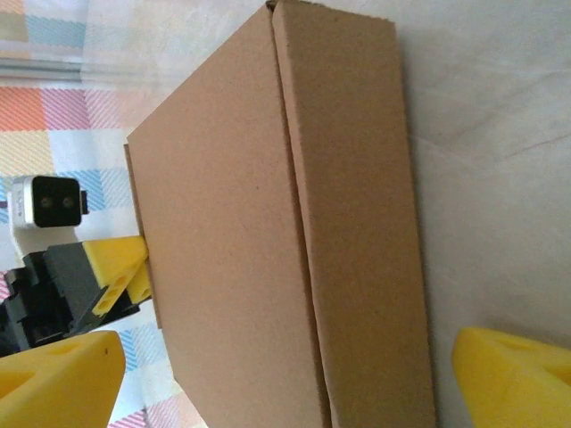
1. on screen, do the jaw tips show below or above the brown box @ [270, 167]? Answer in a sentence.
In the frame, the jaw tips are below the brown box @ [270, 167].
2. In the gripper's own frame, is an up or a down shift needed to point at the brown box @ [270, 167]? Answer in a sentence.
For pointing at the brown box @ [270, 167], the required vertical shift in the gripper's frame is up.
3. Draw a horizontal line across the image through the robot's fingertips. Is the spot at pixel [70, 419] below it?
Yes.
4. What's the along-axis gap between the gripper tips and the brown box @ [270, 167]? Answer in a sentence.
The axial distance from the jaws to the brown box @ [270, 167] is 18mm.
